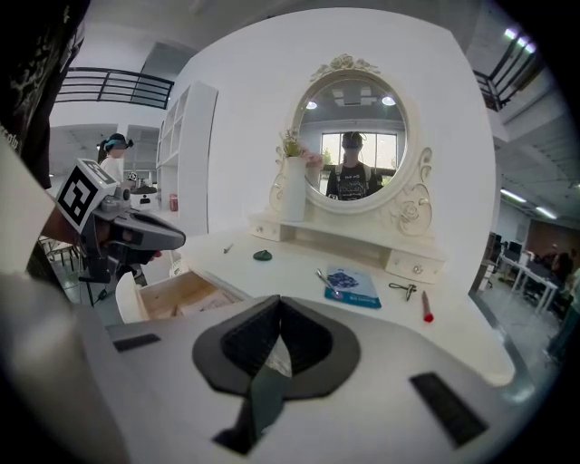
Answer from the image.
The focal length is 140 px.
> In the real world, how long is the white vase at x=294, y=182? In mm, please. A rough figure will do. Tell me briefly.
Measured end to end, the white vase at x=294, y=182 is approximately 230 millimeters.
> With the gripper opened to 60 millimeters, will the white vase at x=294, y=182 fit between the fingers? Yes or no?
no
> How far off is the white vase at x=294, y=182 from whoever took this picture? In mm, please. A rough figure will do. Tell me briefly.
The camera sees the white vase at x=294, y=182 at a depth of 474 millimeters.
